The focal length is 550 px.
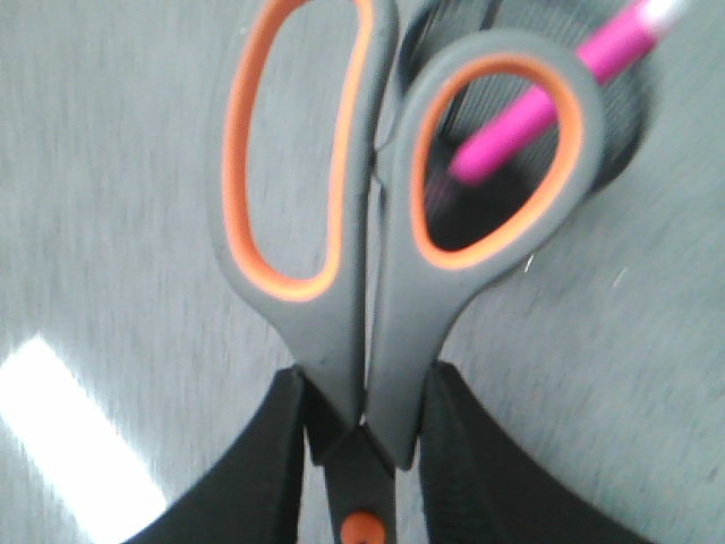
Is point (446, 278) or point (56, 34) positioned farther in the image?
point (56, 34)

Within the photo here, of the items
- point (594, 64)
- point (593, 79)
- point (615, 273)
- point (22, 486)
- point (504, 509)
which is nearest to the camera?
point (504, 509)

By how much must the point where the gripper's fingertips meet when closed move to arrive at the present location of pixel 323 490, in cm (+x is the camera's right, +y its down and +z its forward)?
(-1.9, 6.5, 11.7)

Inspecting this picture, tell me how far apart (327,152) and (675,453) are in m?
0.218

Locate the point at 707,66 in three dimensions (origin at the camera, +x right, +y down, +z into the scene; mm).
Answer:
(199, -114, 327)

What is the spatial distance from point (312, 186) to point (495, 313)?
4.42 inches

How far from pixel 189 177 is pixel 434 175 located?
13.3 centimetres

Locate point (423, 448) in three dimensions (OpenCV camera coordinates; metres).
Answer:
(0.011, 0.036, 0.107)

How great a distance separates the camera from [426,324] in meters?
0.113

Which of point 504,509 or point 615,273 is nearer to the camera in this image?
point 504,509

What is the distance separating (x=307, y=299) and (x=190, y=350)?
0.157m

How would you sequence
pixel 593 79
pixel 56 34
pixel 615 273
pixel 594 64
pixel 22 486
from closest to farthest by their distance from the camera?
pixel 593 79 < pixel 594 64 < pixel 22 486 < pixel 615 273 < pixel 56 34

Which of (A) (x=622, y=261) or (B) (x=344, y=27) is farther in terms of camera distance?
(B) (x=344, y=27)

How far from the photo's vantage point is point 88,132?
0.288m

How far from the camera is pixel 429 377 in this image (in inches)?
4.22

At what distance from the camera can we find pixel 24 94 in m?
0.292

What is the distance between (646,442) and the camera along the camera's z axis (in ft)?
0.820

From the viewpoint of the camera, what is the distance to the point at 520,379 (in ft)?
0.843

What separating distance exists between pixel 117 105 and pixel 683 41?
32.5 cm

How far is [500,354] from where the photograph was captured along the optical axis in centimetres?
26.0

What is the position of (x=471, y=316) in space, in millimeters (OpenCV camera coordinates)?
(50, 27, 266)

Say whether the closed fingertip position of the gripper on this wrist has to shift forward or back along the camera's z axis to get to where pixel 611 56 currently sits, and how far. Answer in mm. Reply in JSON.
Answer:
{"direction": "forward", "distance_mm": 53}

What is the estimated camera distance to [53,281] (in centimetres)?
25.9

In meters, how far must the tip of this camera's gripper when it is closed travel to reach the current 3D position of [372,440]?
0.008

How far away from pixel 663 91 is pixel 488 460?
1.022ft

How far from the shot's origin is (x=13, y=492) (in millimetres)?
228

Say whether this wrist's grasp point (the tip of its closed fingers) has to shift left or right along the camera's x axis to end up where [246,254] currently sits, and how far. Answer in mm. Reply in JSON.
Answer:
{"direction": "left", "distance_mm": 26}
